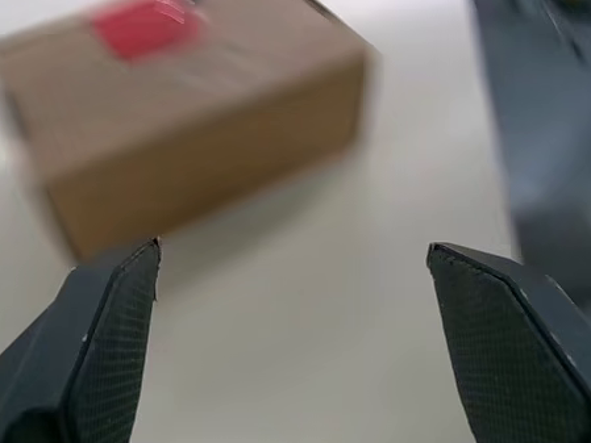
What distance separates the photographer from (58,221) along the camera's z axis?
19.9 centimetres

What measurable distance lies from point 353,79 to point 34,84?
0.467 ft

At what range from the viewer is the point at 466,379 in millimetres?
89

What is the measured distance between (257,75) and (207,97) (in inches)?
0.98

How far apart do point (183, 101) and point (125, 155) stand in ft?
0.116

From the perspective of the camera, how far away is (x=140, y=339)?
84 millimetres

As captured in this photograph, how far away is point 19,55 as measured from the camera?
0.772 ft

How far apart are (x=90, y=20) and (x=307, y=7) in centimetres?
10.7

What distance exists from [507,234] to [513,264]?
169 millimetres

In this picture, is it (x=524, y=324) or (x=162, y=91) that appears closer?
(x=524, y=324)

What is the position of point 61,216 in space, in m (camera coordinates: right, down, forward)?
(-0.092, -0.002, 0.197)

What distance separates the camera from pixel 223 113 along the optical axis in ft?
0.693

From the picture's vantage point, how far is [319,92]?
231 millimetres

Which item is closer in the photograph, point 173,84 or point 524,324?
point 524,324

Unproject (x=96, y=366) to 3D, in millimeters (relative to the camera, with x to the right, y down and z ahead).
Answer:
(-25, 18, 63)

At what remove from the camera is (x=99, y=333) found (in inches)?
2.53

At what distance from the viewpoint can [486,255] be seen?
90 mm

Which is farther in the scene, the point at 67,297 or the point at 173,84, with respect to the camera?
the point at 173,84

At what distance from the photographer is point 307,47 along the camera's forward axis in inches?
9.31

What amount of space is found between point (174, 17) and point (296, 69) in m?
0.069

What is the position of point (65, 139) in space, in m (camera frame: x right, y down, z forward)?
(-0.091, -0.032, 0.200)
